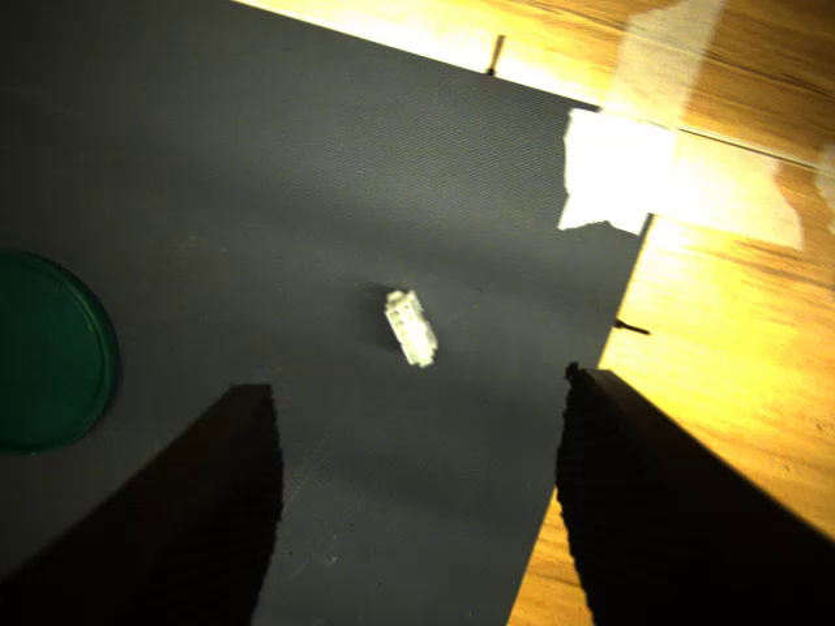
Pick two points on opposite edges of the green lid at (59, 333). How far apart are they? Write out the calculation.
True size ≈ 6.5 cm
Endpoints: (59, 266), (59, 446)
Apparent size = 446 - 266 = 180 px
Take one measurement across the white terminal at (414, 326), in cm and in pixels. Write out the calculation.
True size ≈ 1.1 cm
Endpoints: (395, 335), (426, 321)
Apparent size = sqrt((426 - 395)^2 + (335 - 321)^2) = 34 px
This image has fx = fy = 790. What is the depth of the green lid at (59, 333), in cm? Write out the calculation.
Depth = focal length * true size / apparent size = 790 * 6.5 / 180 = 28.5 cm
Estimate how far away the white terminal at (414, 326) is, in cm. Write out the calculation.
Depth = focal length * true size / apparent size = 790 * 1.1 / 34 = 25.6 cm
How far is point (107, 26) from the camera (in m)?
0.26
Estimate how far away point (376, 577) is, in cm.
29.3
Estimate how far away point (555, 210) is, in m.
0.27
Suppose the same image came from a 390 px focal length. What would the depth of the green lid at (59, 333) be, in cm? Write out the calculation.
Depth = focal length * true size / apparent size = 390 * 6.5 / 180 = 14.1 cm
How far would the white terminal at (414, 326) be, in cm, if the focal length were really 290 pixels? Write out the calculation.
Depth = focal length * true size / apparent size = 290 * 1.1 / 34 = 9.4 cm
